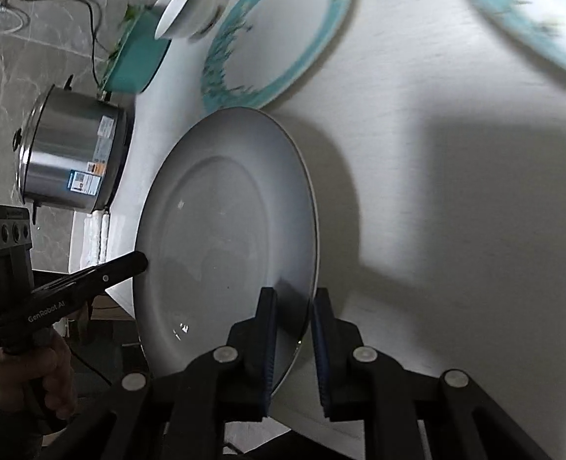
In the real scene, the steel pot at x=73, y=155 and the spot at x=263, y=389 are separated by 48.8 cm, point to point.
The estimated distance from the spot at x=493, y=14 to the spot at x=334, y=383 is 18.0 cm.
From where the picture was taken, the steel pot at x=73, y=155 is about 39.1 cm away.
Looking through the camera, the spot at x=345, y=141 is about 15.4 cm away.
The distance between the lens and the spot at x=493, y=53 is 10.0 cm.
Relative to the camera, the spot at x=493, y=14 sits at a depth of 9.6 cm.
